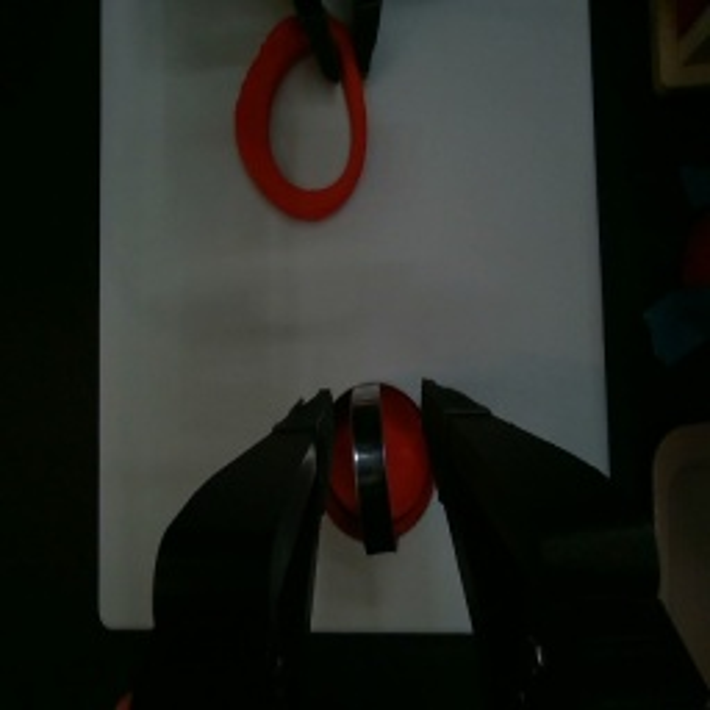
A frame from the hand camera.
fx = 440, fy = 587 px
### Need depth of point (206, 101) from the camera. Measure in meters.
0.237

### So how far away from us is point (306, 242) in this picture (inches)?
9.1

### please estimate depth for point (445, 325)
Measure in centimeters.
22.4

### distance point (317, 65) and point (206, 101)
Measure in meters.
0.063

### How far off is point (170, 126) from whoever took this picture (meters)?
0.238

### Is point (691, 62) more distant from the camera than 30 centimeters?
No

